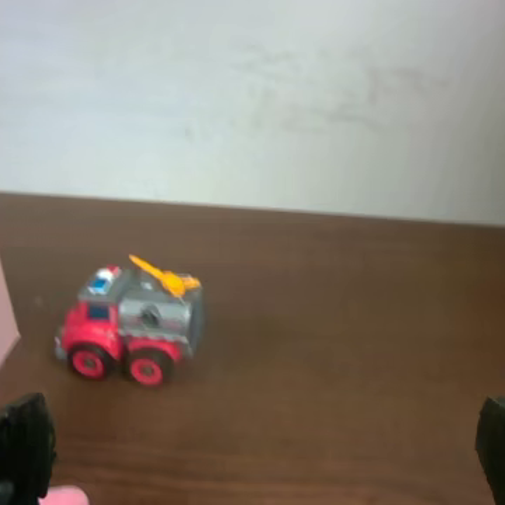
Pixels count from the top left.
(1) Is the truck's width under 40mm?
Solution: No
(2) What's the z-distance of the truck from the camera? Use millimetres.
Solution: Roughly 311mm.
